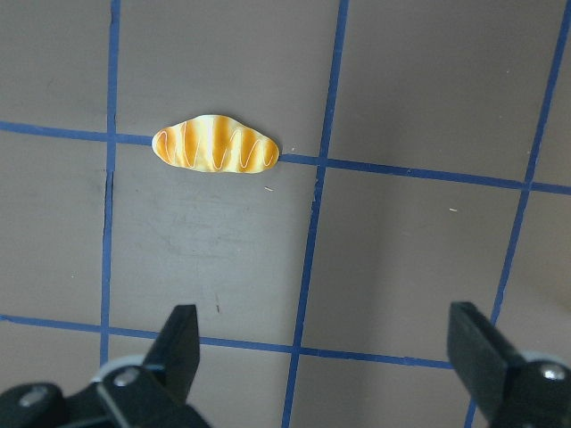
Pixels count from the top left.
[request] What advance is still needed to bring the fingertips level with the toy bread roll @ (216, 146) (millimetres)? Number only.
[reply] 295
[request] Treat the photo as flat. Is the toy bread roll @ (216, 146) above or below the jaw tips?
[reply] above
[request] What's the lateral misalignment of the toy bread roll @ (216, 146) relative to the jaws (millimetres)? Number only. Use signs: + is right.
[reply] -99
